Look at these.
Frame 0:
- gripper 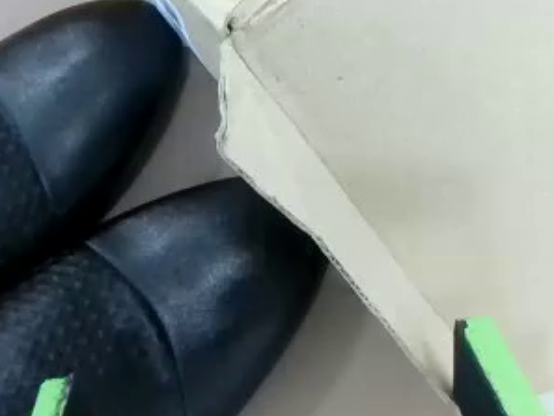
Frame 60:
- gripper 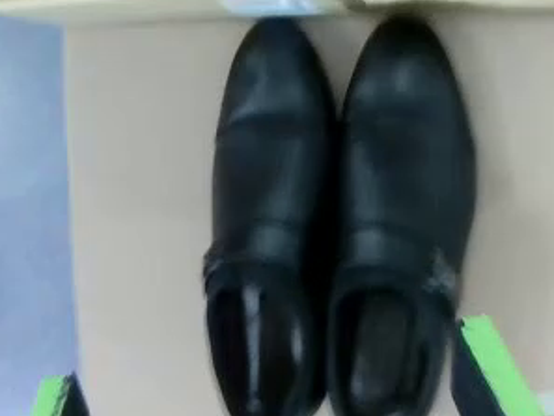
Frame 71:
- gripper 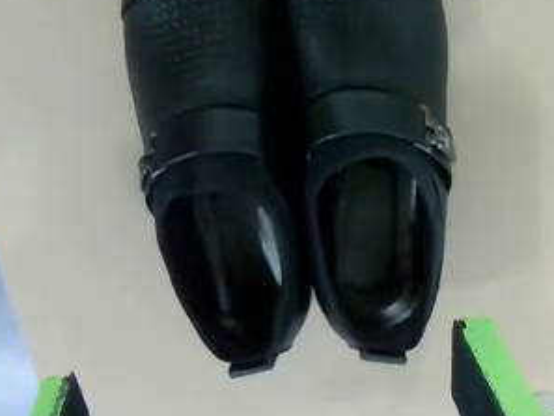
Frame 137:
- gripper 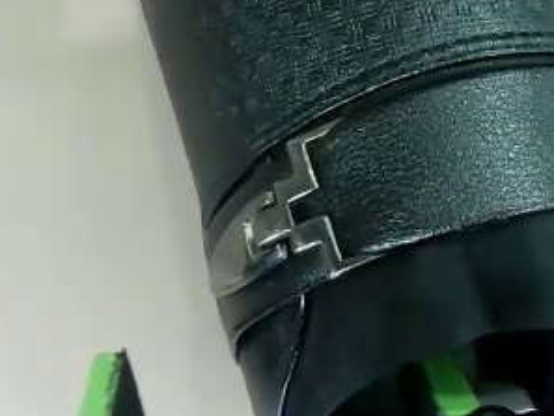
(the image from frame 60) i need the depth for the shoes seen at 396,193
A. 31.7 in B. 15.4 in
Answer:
B
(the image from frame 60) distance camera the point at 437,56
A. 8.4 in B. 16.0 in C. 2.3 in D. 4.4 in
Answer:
B
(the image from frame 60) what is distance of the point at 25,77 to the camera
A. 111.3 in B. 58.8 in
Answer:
B
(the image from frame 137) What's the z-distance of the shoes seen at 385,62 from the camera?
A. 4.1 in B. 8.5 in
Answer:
A
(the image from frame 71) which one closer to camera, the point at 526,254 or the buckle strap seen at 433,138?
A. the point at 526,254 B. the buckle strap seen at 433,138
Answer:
B
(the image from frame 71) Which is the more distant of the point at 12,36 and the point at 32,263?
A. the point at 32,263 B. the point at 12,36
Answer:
A
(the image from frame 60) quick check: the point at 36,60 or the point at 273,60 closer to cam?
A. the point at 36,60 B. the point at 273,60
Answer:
B
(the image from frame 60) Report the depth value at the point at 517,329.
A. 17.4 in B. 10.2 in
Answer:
A
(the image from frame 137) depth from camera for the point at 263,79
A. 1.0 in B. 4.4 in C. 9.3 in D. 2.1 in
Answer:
B
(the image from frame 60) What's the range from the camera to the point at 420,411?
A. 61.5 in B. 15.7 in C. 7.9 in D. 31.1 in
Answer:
B
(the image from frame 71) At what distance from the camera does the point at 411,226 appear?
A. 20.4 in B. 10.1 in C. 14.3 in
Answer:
C
